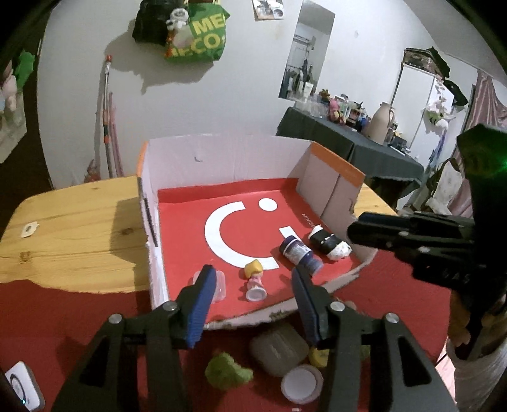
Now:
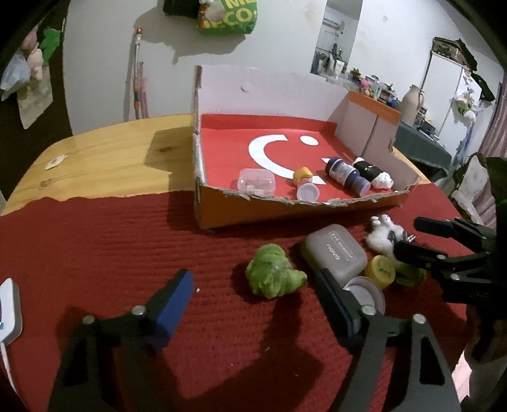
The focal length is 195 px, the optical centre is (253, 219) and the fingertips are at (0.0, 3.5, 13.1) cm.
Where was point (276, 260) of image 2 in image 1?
[225, 369]
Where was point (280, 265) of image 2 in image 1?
[229, 372]
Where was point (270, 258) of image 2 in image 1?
[221, 367]
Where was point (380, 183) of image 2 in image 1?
[336, 256]
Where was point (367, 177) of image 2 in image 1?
[323, 252]
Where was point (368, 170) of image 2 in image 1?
[325, 243]
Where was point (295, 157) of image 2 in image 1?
[251, 233]
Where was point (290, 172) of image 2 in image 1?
[243, 259]
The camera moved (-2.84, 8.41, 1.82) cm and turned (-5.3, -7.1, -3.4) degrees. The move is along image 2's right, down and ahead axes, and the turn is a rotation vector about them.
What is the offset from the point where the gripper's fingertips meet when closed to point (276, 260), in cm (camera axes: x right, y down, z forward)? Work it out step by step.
Match in image 1: (225, 369)
Lens distortion: too large to triangulate
Depth by eye ≈ 11.9 cm
Right of the camera = (x - centre x) · depth / focal length = (276 - 253) · 11.9 / 195 = 1.4 cm
Down from the camera = (y - centre y) · depth / focal length = (260 - 219) · 11.9 / 195 = 2.5 cm
Offset = (right, down, depth) - fingertips = (1.4, 2.5, 11.9) - (0.0, 3.5, 13.1) = (1.4, -1.0, -1.2) cm
If I closed now, would that point be between the fingertips? maybe
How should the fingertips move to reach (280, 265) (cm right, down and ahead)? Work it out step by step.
Match in image 1: (229, 372)
Lens distortion: too large to triangulate
Depth by eye ≈ 11.7 cm
Right of the camera = (x - centre x) · depth / focal length = (280 - 253) · 11.7 / 195 = 1.6 cm
Down from the camera = (y - centre y) · depth / focal length = (265 - 219) · 11.7 / 195 = 2.8 cm
Offset = (right, down, depth) - fingertips = (1.6, 2.8, 11.7) - (0.0, 3.5, 13.1) = (1.6, -0.7, -1.4) cm
If I closed now, would that point be between the fingertips? maybe
